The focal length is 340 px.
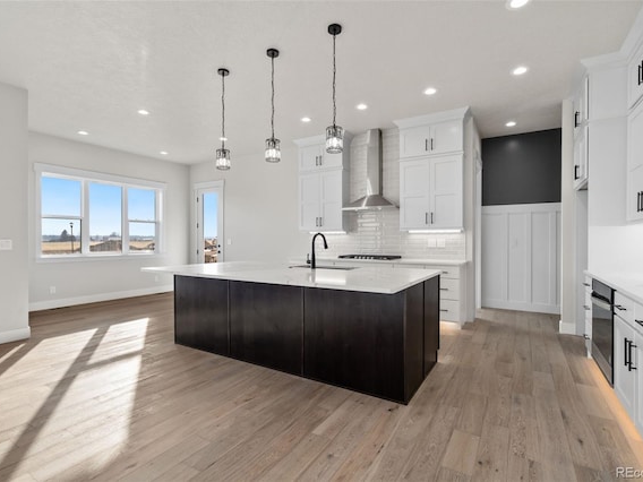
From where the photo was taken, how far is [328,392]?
260 cm

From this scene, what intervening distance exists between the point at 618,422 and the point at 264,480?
2.23 metres

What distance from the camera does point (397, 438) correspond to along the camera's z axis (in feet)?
6.52

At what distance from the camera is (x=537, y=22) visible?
269 cm

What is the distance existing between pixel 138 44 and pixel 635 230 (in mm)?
4866

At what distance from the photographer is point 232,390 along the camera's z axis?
8.66 feet

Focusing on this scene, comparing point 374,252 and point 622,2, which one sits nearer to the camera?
point 622,2

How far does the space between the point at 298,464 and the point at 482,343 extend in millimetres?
2792

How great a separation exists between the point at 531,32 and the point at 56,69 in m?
4.58

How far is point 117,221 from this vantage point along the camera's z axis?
6827 mm

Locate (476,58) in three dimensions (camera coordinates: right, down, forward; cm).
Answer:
(150, -177, 323)

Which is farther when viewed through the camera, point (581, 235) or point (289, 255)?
point (289, 255)

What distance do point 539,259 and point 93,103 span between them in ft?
22.0

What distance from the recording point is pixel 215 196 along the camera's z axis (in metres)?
7.76

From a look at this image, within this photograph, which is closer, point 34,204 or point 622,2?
point 622,2

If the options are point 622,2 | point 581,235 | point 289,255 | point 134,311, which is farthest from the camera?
point 289,255

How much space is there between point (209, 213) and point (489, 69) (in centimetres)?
634

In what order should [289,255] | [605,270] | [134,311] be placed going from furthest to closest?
1. [289,255]
2. [134,311]
3. [605,270]

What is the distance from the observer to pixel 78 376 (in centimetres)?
294

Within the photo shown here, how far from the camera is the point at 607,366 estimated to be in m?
2.51

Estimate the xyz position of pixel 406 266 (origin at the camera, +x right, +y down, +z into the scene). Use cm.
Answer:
(124, 37, 484)

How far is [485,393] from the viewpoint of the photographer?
255cm

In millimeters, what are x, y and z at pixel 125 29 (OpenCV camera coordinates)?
(-1636, -1761, 2836)
